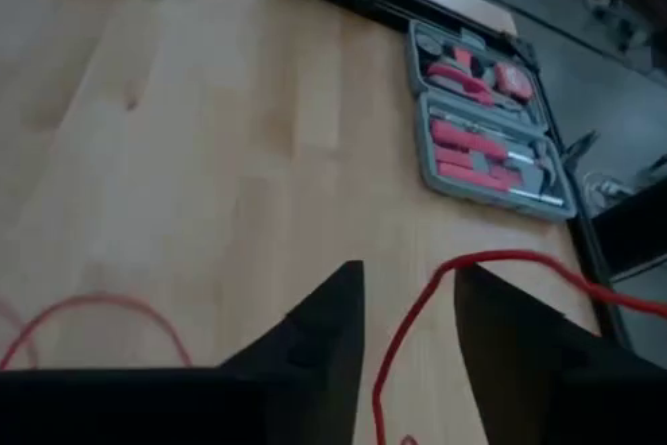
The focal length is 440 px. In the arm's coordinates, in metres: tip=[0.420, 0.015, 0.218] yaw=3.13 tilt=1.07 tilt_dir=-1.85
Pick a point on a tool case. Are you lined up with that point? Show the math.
Tool case: at (489, 155)
Spot straight below the gripper: (231, 427)
Error right in the image ≈ 0.229 m
Error up in the image ≈ 0.292 m
Image right, in the arm's axes = (cos(yaw), sin(yaw)) = (cos(3.13), sin(3.13)) = (-1.000, 0.012)
Image up, in the arm's axes = (-sin(yaw), cos(yaw)) = (-0.012, -1.000)
Move = error right × image right + error up × image up = 0.229 × (-1.000, 0.012) + 0.292 × (-0.012, -1.000) = (-0.233, -0.289) m
Target = tip + move = (0.420, 0.015) + (-0.233, -0.289) = (0.187, -0.274) m
Length of the move = √((-0.233)² + (-0.289)²) = 0.371 m
Lined up (within 0.02 m)? 0.371 ≥ 0.02, so no
